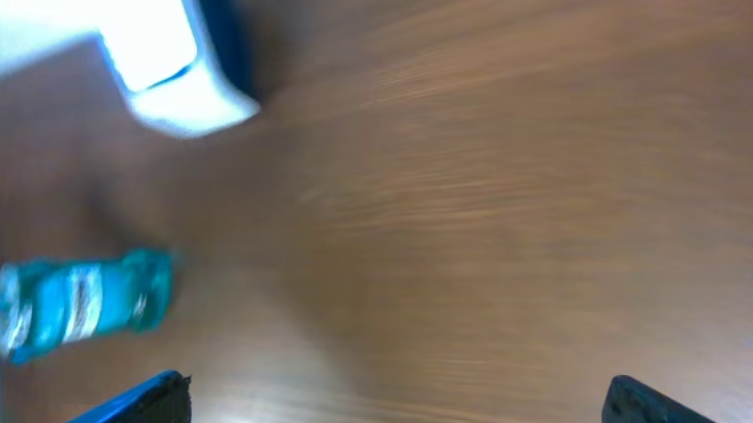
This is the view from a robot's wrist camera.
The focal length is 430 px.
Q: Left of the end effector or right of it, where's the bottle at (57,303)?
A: left
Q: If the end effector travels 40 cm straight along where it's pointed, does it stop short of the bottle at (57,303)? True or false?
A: false
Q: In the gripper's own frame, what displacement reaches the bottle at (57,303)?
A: left 27.7 cm, down 12.3 cm, forward 22.1 cm
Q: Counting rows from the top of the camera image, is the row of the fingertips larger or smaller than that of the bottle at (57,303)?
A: larger
